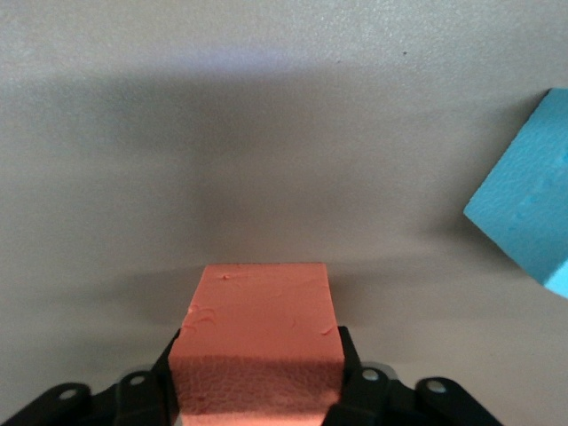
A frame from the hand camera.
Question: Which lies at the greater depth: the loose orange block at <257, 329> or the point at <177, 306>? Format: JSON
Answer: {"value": "point at <177, 306>"}

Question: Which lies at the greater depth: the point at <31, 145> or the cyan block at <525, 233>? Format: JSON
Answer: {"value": "point at <31, 145>"}

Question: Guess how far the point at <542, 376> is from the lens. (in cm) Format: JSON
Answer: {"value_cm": 19.0}

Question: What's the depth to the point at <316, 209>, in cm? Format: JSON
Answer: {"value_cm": 15.6}

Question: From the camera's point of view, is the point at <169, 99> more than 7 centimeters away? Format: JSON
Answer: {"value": true}

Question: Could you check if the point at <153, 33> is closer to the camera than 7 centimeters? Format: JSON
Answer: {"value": false}

